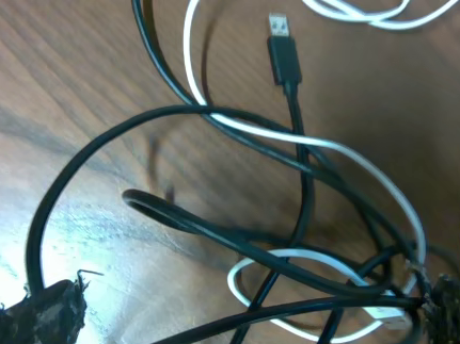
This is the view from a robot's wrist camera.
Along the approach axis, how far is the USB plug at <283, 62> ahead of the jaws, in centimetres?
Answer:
13.6 centimetres
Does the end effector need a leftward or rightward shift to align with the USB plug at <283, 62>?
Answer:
right
